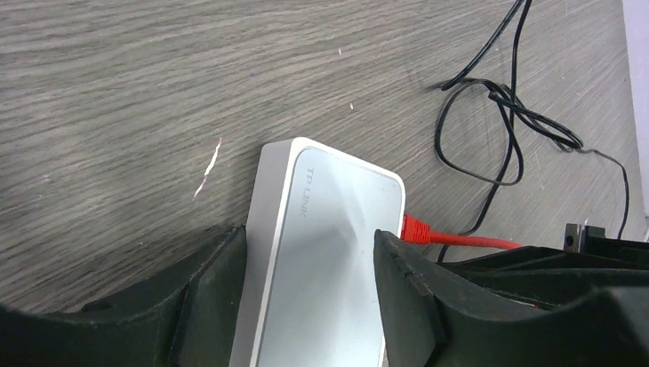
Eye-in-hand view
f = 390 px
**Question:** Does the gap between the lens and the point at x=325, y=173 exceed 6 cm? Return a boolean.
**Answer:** true

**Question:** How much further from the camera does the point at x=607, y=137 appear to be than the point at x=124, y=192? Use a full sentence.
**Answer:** The additional distance from the camera to the point at x=607, y=137, beyond the point at x=124, y=192, is 38.0 cm.

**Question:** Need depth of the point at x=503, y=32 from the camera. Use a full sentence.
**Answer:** The point at x=503, y=32 has a depth from the camera of 31.1 cm.

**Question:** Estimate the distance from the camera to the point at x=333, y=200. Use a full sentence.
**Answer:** The point at x=333, y=200 sits 15.1 cm from the camera.

